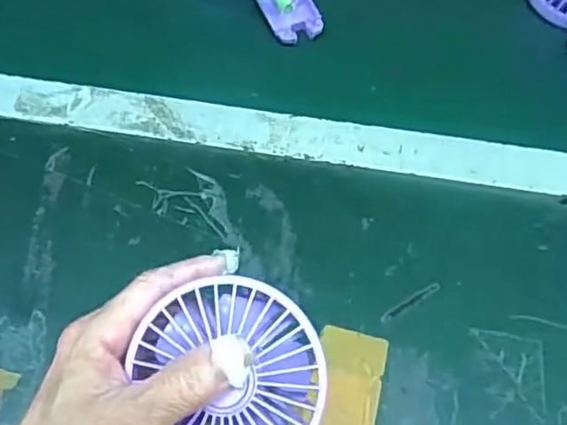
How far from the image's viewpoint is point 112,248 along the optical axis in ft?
1.360

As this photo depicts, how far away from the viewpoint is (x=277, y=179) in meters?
0.454

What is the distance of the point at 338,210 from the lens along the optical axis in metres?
0.449

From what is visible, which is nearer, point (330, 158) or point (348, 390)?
point (348, 390)

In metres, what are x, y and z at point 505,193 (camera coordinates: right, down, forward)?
(0.169, -0.015, 0.462)

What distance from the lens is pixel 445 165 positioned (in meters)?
0.468

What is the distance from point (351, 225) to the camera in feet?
1.461

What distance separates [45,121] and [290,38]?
0.721ft

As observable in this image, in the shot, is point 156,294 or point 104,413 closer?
point 104,413

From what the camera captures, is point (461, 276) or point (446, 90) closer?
point (461, 276)

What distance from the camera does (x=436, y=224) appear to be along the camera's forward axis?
449 millimetres

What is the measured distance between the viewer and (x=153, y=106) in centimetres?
46.9

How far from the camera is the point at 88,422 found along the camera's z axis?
0.229 metres

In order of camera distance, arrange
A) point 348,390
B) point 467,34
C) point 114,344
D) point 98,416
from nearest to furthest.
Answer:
point 98,416
point 114,344
point 348,390
point 467,34

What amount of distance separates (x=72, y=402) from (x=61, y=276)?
0.612 ft

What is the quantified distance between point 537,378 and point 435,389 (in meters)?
0.070

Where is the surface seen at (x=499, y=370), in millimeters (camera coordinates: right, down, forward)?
(142, 104, 403)

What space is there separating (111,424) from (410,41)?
0.518 meters

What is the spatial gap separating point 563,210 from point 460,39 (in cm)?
23.5

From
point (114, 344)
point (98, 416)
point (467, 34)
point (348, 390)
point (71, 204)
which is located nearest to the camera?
point (98, 416)

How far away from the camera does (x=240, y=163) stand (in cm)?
45.7

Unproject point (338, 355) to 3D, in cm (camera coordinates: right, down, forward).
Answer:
(3.6, 9.4, 39.6)

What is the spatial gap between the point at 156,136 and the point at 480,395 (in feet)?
0.975
